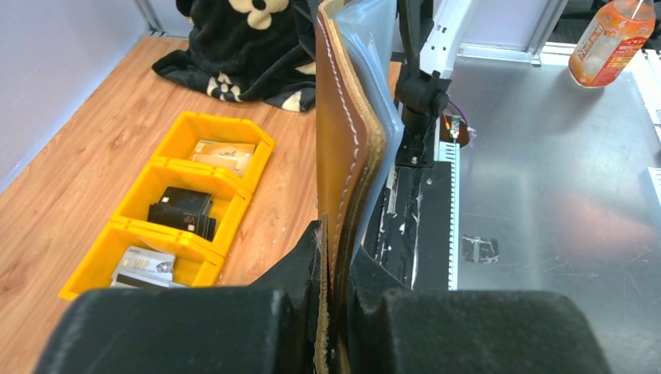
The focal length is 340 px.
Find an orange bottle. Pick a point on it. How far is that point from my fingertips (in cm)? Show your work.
Where the fingertips would meet: pixel (334, 232), depth ~ 14.9 cm
Orange bottle: pixel (609, 39), depth ~ 63.7 cm
Ahead = object depth - fingertip depth = 63.7 - 14.9 = 48.8 cm
Right of the fingertips ~ 52.3 cm
Down from the fingertips ~ -30.8 cm
Straight-line distance = sqrt(ahead**2 + right**2 + down**2) = sqrt(48.8**2 + 52.3**2 + (-30.8)**2) = 77.9 cm
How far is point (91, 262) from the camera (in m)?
0.48
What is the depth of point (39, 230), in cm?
59.6
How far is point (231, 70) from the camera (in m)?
0.71
